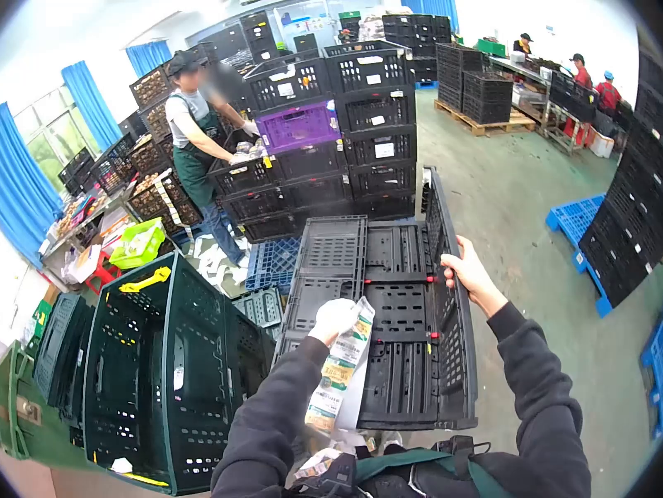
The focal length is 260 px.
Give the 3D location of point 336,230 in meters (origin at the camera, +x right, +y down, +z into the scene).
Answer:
(0.015, -0.056, 0.771)

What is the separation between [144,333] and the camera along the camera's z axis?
27.25 inches

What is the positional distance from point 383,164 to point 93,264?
2.382 metres

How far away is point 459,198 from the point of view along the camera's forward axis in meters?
1.753

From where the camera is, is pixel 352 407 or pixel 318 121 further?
pixel 318 121

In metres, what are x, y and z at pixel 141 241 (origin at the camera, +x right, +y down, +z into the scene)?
(-1.707, -0.072, 1.821)

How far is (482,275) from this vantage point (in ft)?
1.213

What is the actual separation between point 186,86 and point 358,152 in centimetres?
98.2

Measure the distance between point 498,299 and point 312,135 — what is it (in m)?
1.095

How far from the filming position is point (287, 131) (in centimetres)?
113.5

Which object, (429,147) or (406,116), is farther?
(429,147)

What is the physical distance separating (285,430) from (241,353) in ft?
1.583

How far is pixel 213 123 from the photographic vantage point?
4.063 feet

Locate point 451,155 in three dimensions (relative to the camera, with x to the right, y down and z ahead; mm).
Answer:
(1064, -824, 1970)

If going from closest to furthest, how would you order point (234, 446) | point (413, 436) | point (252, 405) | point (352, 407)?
1. point (234, 446)
2. point (252, 405)
3. point (352, 407)
4. point (413, 436)

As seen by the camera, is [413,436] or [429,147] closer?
[413,436]

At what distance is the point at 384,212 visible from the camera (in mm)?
1532

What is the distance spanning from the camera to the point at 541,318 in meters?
1.093

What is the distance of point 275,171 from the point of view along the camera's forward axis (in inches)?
50.99

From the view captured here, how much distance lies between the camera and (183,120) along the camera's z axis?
0.992 metres

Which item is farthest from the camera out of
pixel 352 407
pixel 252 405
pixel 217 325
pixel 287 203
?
pixel 287 203

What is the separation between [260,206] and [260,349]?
0.888 m

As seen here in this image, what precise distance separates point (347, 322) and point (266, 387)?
8.21 inches
